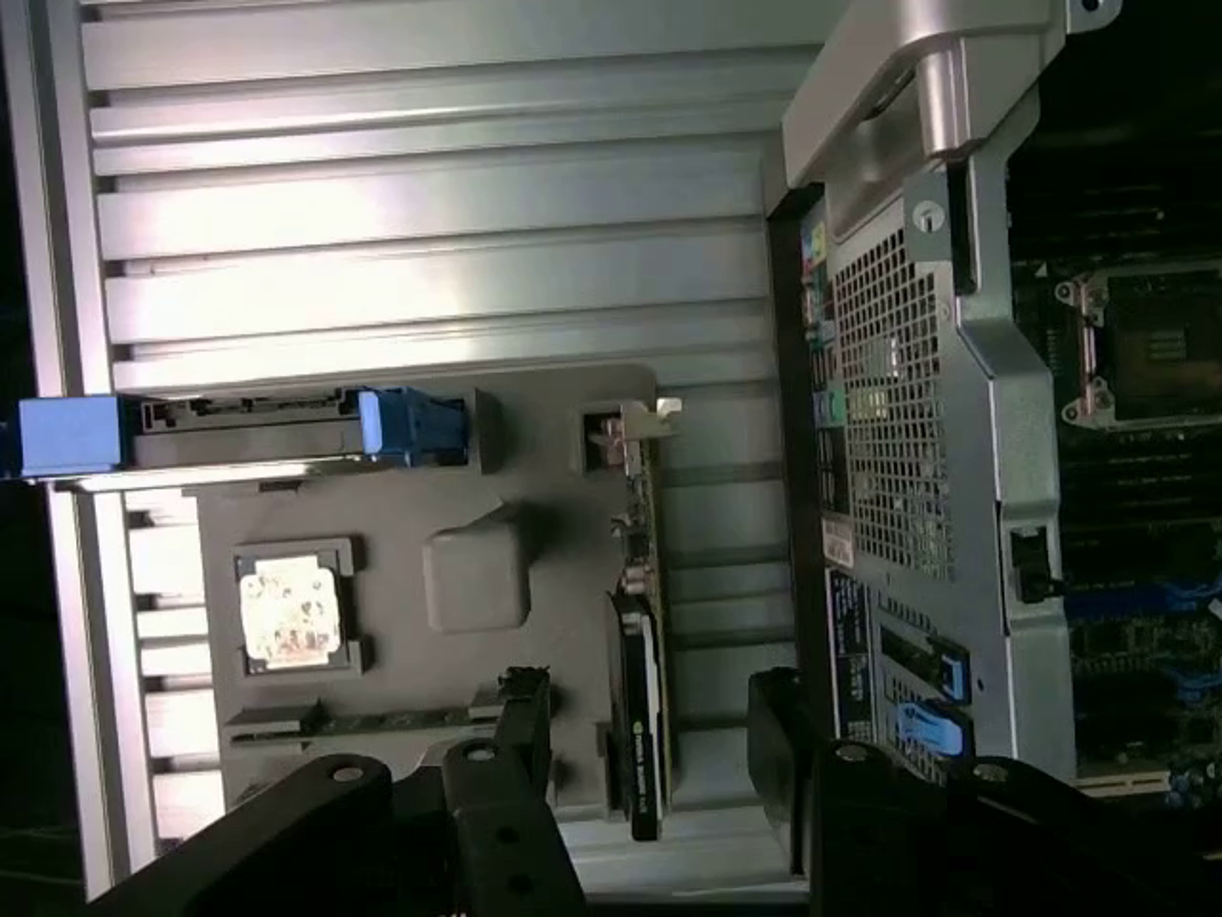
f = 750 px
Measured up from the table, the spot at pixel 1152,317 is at 2 centimetres.
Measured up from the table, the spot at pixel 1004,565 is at 17 centimetres.
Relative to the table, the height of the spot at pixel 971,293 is 15 centimetres.
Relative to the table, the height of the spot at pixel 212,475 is 15 centimetres.
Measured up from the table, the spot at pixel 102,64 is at 0 centimetres.
